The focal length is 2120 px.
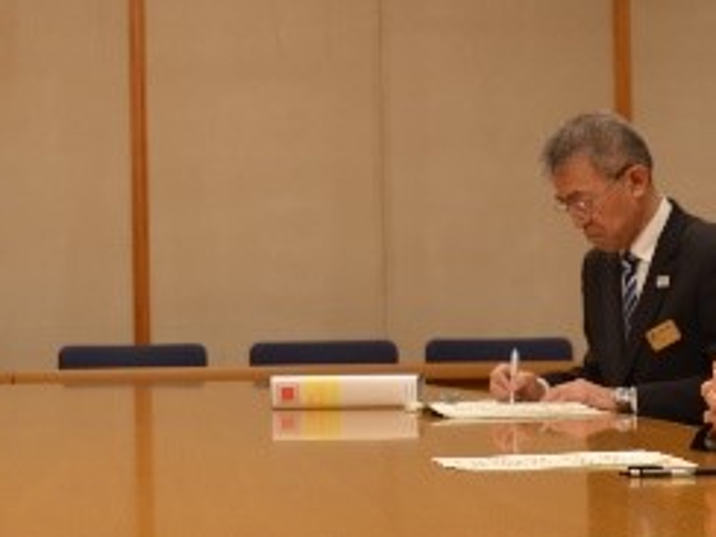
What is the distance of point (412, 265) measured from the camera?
32.6 ft

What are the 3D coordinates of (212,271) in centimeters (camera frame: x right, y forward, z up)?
(-68, 990, -1)

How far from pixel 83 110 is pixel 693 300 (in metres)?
5.09

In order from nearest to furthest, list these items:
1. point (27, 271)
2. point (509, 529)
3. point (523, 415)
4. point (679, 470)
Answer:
1. point (509, 529)
2. point (679, 470)
3. point (523, 415)
4. point (27, 271)

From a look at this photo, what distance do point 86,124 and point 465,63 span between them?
1.79 metres

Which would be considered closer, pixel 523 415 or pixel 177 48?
pixel 523 415

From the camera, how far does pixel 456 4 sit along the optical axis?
9.95 m

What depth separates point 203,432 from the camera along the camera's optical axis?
13.6ft

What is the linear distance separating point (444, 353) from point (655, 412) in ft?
12.2

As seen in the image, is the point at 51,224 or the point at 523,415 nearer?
the point at 523,415

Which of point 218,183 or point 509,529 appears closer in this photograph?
point 509,529

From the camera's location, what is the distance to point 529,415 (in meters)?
4.51

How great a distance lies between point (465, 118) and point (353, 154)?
1.79 feet

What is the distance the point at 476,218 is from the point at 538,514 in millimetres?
7345

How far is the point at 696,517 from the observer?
101 inches

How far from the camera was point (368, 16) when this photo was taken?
9.94 meters

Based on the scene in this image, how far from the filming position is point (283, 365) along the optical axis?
26.7ft

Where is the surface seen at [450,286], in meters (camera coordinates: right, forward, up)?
(0.43, 9.91, -0.08)

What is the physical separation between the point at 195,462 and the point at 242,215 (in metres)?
6.48

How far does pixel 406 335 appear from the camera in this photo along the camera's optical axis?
32.6 ft

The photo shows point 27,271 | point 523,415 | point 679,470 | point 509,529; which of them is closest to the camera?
point 509,529

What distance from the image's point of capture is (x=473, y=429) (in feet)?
13.5

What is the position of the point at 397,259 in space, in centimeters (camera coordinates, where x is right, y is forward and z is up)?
(18, 994, 4)
